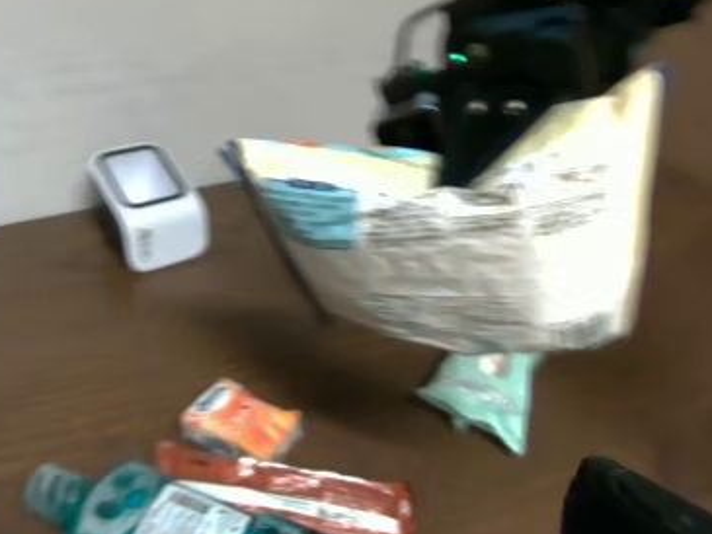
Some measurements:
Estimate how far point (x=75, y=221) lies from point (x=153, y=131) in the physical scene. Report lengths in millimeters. About 134 millimetres.
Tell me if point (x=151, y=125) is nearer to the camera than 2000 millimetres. Yes.
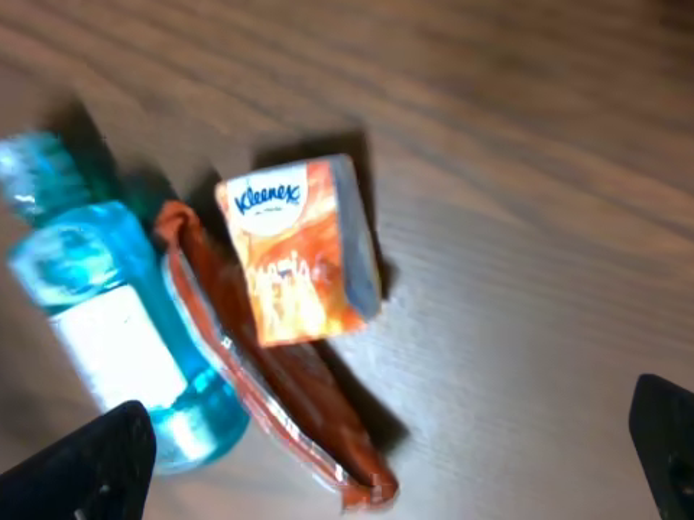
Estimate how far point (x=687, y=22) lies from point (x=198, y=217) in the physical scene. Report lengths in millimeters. About 216 millimetres.
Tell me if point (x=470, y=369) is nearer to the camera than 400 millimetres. Yes.
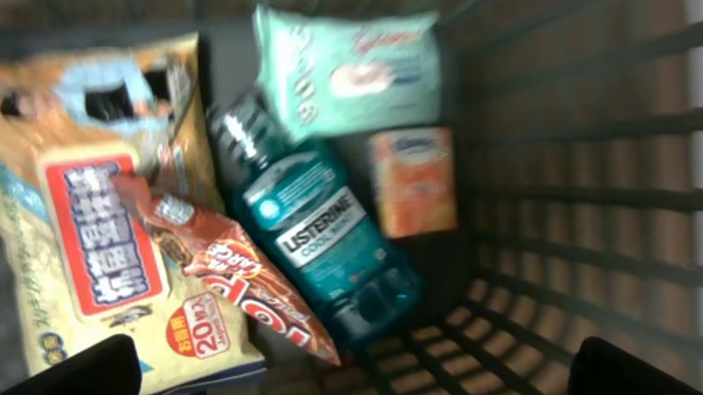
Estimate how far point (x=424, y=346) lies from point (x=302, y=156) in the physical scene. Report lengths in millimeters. About 153 millimetres.
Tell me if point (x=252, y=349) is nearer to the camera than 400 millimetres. Yes.
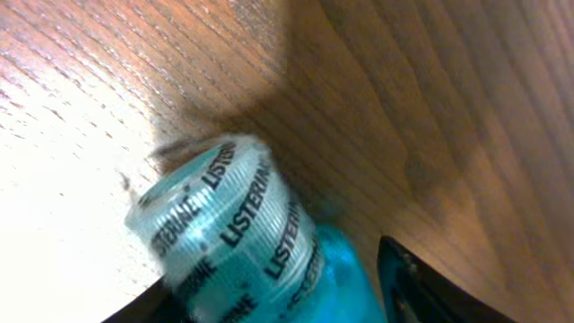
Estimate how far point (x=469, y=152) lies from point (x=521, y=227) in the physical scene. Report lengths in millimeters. About 57 millimetres.
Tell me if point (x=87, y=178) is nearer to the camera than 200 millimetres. Yes.
